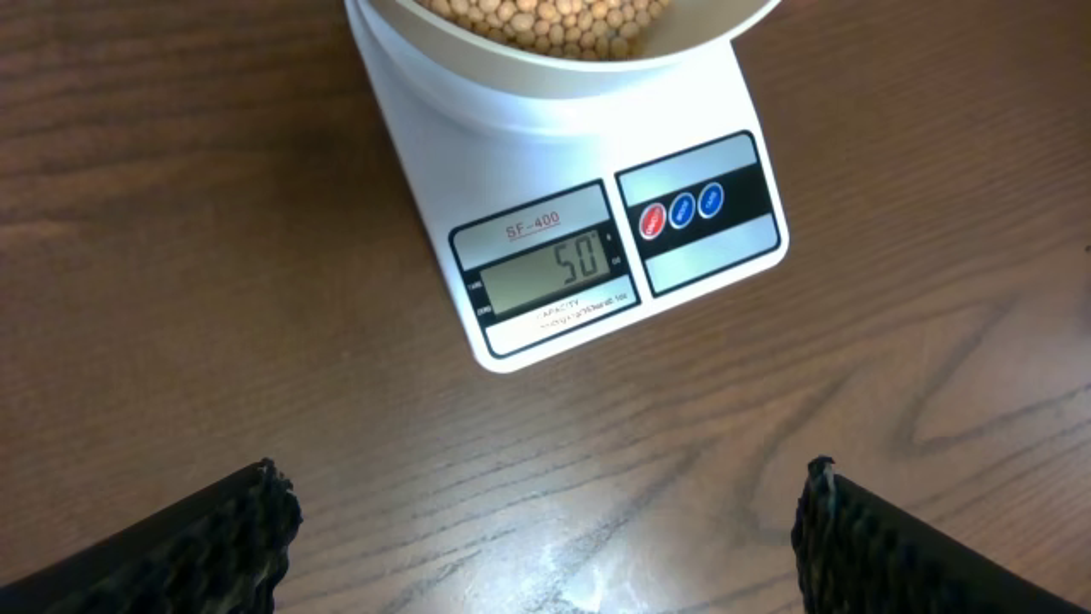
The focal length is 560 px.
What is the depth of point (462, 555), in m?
0.232
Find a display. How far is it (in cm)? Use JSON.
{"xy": [558, 266], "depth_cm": 22.6}
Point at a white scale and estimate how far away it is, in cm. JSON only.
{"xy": [600, 198], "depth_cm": 22.8}
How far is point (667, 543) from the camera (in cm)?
25.0
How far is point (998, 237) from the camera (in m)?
0.293
